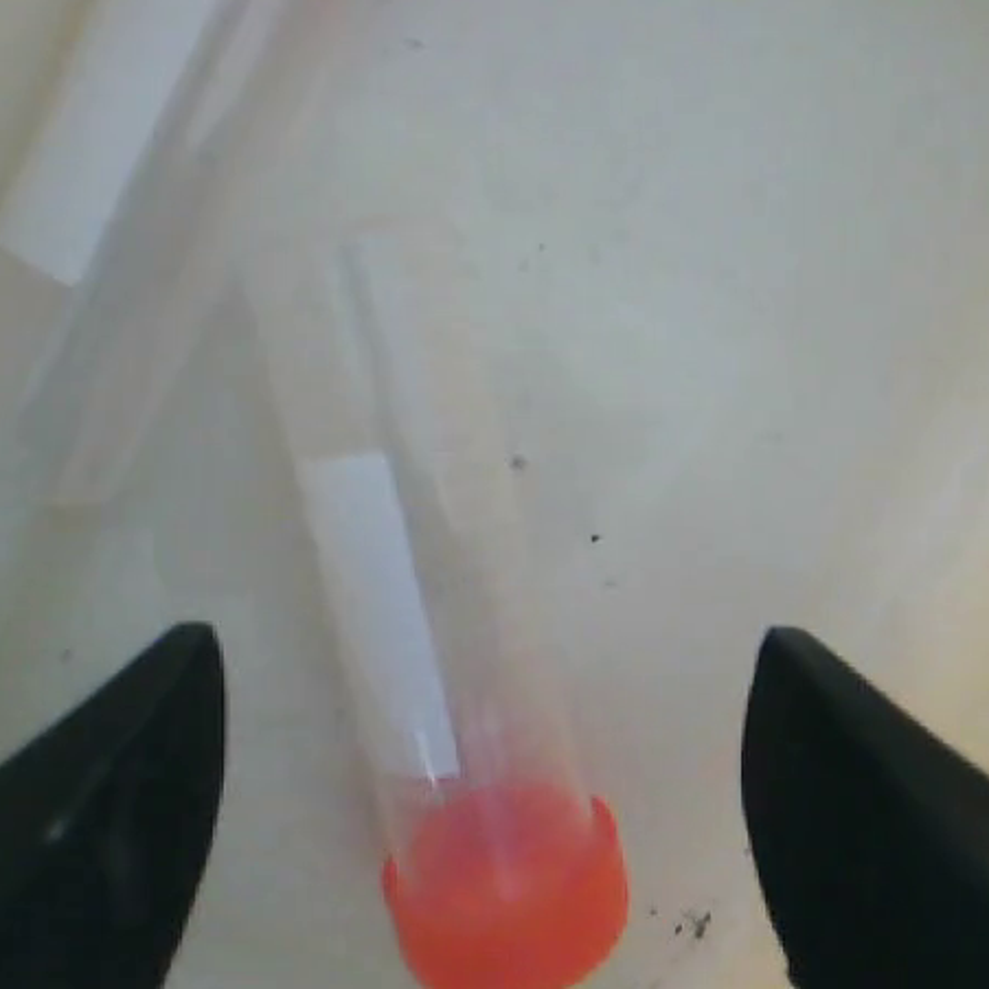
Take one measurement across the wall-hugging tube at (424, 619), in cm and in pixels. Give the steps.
Actual size ≈ 2.8 cm
Edge pixels: (338, 639), (531, 595)
Size in the image = √((531 − 338)² + (639 − 595)²) = 198 px
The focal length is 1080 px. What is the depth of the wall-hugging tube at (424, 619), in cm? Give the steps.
Depth = focal length × actual size / size in the image = 1080 × 2.8 / 198 = 15.3 cm
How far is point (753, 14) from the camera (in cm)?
14.7
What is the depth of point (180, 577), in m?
0.149
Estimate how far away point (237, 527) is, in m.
0.149
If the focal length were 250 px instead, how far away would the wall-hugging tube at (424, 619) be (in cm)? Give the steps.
Depth = focal length × actual size / size in the image = 250 × 2.8 / 198 = 3.5 cm
